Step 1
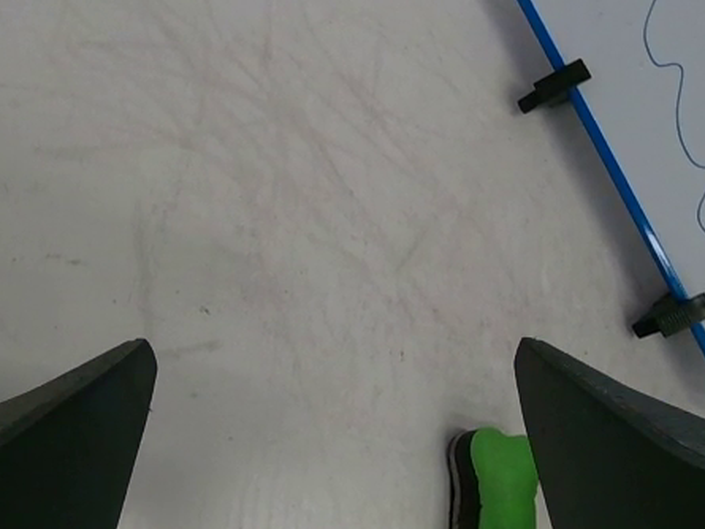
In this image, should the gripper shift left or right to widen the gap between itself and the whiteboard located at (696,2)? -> left
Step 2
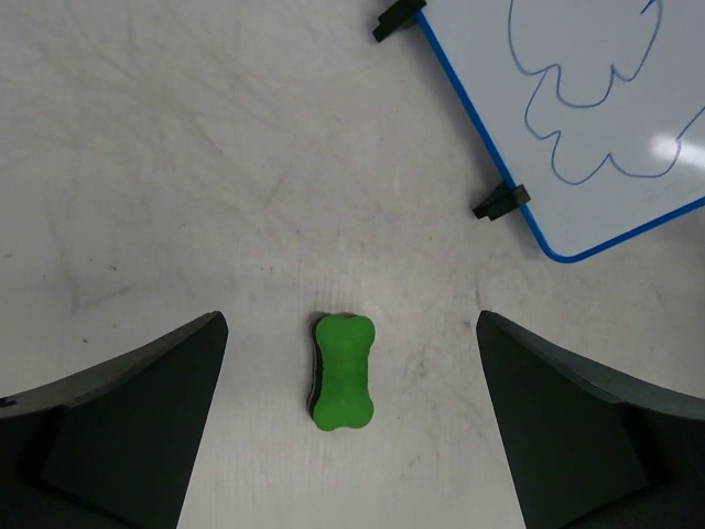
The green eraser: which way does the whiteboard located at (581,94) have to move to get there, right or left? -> left
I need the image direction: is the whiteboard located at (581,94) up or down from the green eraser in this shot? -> up
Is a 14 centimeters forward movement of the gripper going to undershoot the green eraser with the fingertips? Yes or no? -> no
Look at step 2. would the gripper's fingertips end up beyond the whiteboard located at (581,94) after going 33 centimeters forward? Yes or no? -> yes
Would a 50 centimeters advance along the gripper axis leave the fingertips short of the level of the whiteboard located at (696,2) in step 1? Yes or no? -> no
